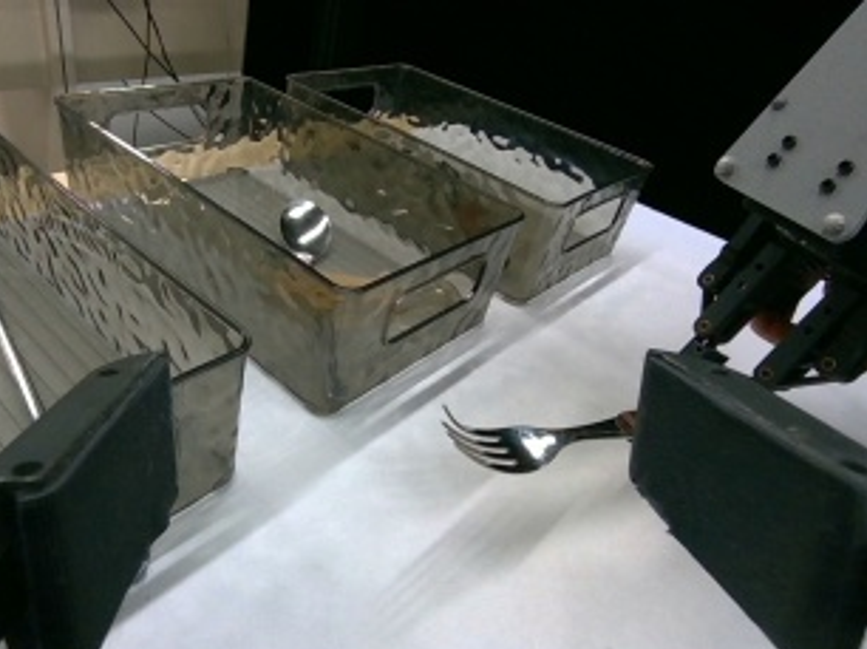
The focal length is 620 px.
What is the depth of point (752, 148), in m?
0.222
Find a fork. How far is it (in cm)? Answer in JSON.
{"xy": [514, 449], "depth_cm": 25.7}
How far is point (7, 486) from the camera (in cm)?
6.1
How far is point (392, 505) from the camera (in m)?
0.270
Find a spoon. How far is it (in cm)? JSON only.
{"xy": [304, 219], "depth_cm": 41.1}
